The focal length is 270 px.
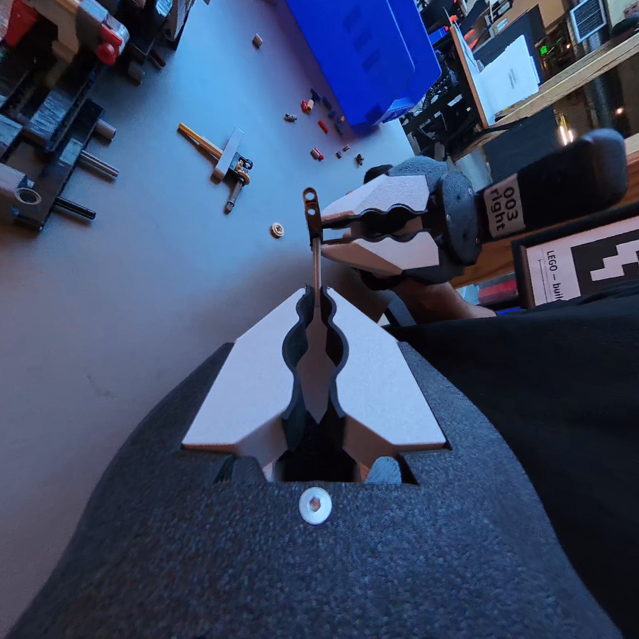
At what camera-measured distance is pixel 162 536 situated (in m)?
0.046

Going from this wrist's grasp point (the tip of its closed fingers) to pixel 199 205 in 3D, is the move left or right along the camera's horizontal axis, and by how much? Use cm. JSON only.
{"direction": "left", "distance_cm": 8.5}

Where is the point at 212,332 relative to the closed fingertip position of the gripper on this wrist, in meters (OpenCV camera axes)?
(-0.071, 0.023, 0.024)

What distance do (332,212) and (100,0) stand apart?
151 millimetres

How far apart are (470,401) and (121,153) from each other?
222 millimetres

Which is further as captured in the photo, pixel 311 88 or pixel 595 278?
pixel 595 278

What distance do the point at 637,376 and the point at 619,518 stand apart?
0.098m

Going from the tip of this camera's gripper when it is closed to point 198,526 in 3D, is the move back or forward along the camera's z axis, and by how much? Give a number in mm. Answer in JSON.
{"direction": "back", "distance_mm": 106}

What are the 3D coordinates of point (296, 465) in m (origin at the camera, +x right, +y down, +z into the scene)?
(-0.018, 0.110, 0.202)

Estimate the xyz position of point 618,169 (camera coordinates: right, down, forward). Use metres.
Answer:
(0.162, -0.081, 0.145)

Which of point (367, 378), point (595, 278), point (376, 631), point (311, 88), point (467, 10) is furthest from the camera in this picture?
point (467, 10)

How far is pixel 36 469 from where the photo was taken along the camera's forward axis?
0.111 meters

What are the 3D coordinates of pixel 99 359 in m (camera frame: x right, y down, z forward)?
(-0.109, 0.020, 0.133)

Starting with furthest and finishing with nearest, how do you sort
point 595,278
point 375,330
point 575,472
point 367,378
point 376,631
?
point 595,278
point 575,472
point 375,330
point 367,378
point 376,631

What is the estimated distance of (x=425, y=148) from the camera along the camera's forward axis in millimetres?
3126

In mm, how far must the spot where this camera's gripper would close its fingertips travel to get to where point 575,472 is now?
195

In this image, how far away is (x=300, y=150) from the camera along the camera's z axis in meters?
0.293

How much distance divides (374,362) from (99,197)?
173 millimetres

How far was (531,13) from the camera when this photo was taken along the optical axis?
12.871 ft

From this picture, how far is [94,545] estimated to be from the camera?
4.8 centimetres

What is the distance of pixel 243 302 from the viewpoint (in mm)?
199

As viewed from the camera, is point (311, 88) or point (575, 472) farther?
point (311, 88)

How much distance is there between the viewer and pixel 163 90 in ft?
0.630

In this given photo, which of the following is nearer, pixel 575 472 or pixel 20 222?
pixel 20 222

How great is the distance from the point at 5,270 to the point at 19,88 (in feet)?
0.274

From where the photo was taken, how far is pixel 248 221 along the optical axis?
8.66 inches

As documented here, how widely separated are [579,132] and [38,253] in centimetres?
713.7
